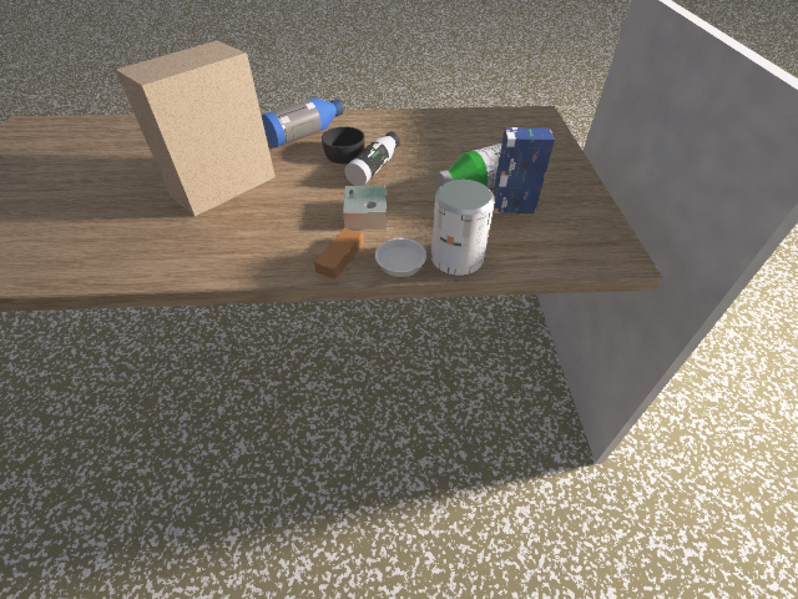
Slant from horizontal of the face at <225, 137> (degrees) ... 90°
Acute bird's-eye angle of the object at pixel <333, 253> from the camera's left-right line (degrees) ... 65°
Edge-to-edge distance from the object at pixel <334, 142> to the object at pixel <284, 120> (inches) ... 1.7 inches
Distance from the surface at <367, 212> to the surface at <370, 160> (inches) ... 5.4 inches
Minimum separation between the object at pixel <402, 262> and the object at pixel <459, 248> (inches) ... 0.3 inches
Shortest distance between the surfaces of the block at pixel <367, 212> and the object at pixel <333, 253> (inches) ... 0.8 inches
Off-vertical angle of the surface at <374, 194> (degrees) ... 90°
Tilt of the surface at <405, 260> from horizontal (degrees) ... 0°
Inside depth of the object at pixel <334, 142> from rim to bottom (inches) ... 1.2 inches
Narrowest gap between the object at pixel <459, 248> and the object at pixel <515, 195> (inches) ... 3.7 inches
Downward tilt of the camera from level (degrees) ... 47°
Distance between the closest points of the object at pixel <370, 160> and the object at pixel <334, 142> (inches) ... 0.5 inches
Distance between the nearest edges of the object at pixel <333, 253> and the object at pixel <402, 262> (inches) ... 1.2 inches
